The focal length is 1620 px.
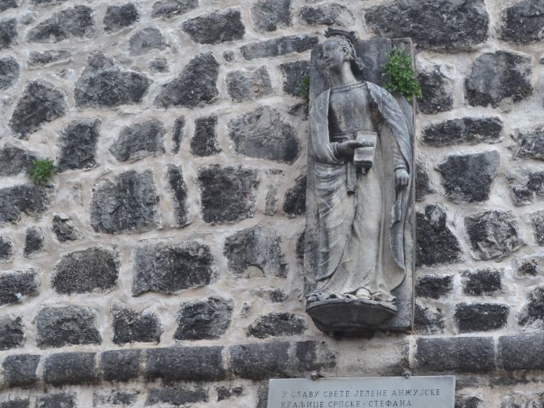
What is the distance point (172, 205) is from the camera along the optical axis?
29.2 feet

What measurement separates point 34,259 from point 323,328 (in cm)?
176

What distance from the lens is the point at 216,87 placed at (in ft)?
29.8

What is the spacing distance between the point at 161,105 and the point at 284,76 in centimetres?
71

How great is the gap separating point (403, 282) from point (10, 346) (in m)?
2.23

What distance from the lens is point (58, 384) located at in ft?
28.5

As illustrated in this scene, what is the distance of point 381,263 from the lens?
324 inches

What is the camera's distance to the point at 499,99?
8630mm

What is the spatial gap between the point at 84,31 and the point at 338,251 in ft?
7.40

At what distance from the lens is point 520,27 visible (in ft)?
28.7

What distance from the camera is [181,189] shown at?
8.92 m

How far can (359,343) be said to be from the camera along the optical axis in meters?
8.28

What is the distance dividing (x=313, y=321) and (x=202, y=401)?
0.71 m

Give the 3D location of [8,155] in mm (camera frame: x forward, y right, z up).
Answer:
(9303, -1503, 274)

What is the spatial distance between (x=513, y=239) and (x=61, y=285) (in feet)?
8.12

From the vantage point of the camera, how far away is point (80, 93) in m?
9.29

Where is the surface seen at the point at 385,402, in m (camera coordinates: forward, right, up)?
(8.09, 0.57, -0.99)

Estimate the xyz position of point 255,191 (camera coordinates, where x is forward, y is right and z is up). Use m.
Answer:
(8.80, -0.09, 0.07)
